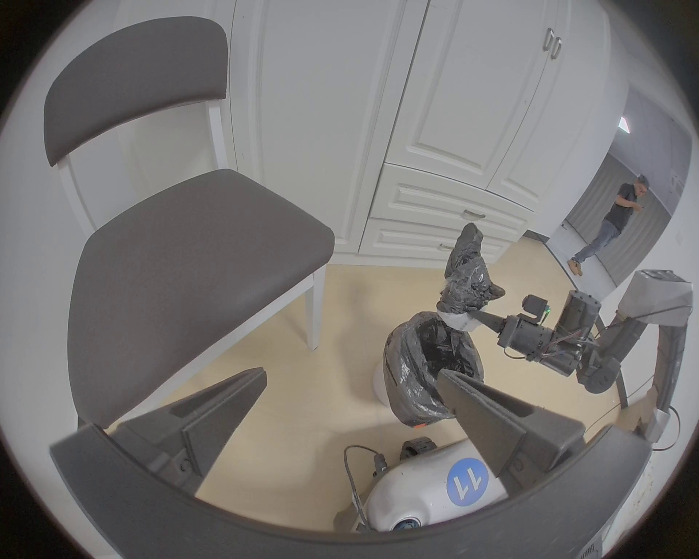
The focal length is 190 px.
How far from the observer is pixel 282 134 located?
377 millimetres

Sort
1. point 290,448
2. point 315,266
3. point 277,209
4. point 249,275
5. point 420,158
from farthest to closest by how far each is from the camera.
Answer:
1. point 420,158
2. point 290,448
3. point 277,209
4. point 315,266
5. point 249,275

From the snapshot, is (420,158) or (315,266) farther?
(420,158)

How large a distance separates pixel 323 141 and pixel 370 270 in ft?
1.758

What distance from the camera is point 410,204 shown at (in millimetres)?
577

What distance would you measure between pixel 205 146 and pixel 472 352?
32.87 inches

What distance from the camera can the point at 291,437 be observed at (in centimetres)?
40.0

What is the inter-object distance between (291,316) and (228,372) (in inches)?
10.64

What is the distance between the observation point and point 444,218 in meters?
0.625

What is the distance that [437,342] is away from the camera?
0.419 meters

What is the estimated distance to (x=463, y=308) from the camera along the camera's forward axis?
0.978ft

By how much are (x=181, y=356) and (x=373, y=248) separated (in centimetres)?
68.3

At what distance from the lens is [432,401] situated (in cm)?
29.7

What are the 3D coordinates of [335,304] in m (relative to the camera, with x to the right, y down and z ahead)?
(-0.049, 0.087, 0.689)

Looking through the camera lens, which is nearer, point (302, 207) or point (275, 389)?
point (275, 389)

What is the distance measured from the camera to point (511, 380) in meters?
0.575

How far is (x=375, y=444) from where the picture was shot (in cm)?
42.0

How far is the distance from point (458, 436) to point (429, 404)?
1.231 feet

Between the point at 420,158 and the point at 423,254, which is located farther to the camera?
the point at 423,254

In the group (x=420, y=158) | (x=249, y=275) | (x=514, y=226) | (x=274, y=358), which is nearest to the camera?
(x=249, y=275)

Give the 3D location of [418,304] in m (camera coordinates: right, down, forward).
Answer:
(0.286, 0.098, 0.751)

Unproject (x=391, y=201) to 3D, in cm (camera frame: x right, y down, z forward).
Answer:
(13.4, -24.8, 56.3)

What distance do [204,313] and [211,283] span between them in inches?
1.36
